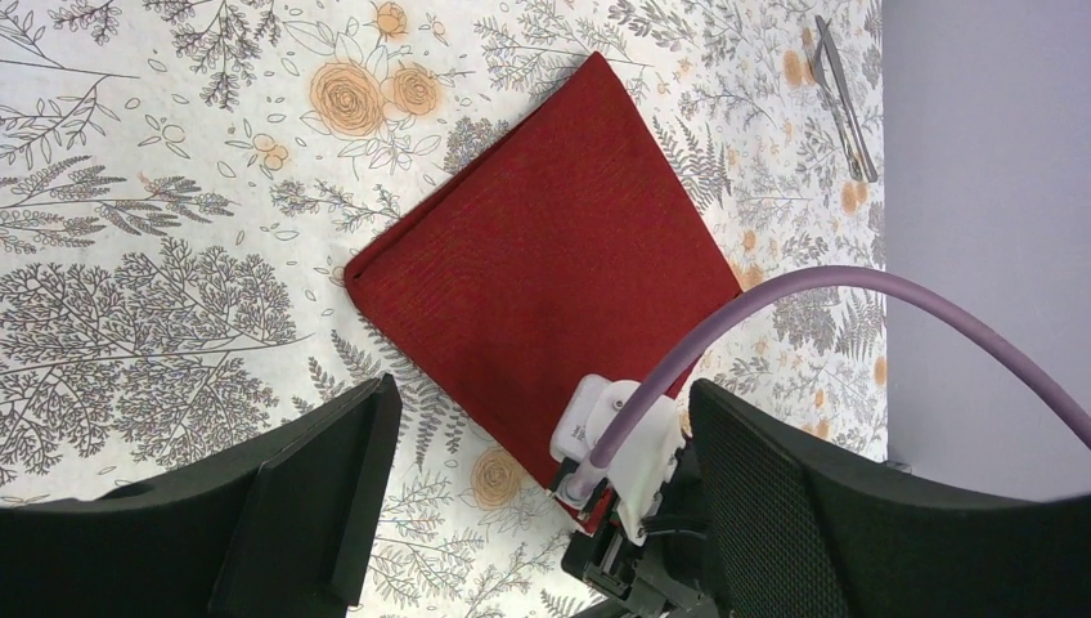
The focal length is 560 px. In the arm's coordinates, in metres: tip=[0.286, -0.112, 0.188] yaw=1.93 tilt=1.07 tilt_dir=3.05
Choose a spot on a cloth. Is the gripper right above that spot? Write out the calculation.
Cloth: at (543, 277)
Going straight down, the gripper lands at: (329, 360)
Error right in the image: about 0.137 m
Error up in the image: about 0.052 m
Image right, in the arm's axes = (cos(yaw), sin(yaw)) = (cos(1.93), sin(1.93)) = (-0.352, 0.936)
Image up, in the arm's axes = (-sin(yaw), cos(yaw)) = (-0.936, -0.352)
Move = error right * image right + error up * image up = 0.137 * (-0.352, 0.936) + 0.052 * (-0.936, -0.352) = (-0.097, 0.110) m
New position = tip + move = (0.286, -0.112) + (-0.097, 0.110) = (0.189, -0.002) m
Distance to move = sqrt((-0.097)^2 + 0.110^2) = 0.147 m
Lined up (within 0.02 m)? 0.147 >= 0.02, so no
